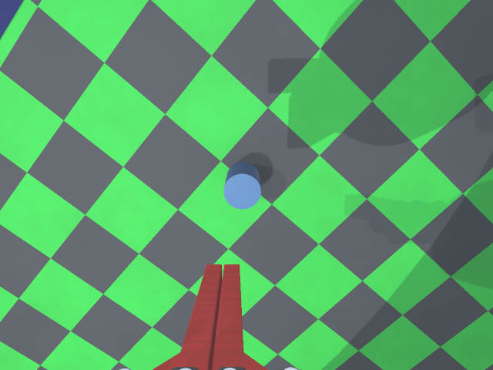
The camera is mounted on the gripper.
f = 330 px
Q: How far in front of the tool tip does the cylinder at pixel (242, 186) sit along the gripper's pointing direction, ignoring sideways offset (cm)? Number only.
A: 11.3
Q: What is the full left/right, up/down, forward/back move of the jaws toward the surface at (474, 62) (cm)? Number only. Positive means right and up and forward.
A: (+18.4, +9.3, +14.9)
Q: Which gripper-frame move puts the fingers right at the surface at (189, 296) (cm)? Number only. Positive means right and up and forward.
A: (-4.5, -11.8, +15.1)
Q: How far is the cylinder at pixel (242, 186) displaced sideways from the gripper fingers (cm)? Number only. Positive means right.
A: +0.6
